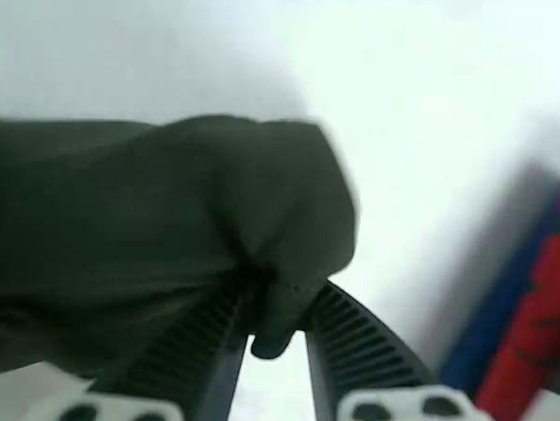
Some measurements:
depth reading for pixel (95, 7) = 0.15 metres.
pixel (467, 196) → pixel (110, 247) length = 0.13 metres.
pixel (110, 247) z distance from camera = 0.15 metres.
pixel (4, 262) camera range = 0.15 metres.
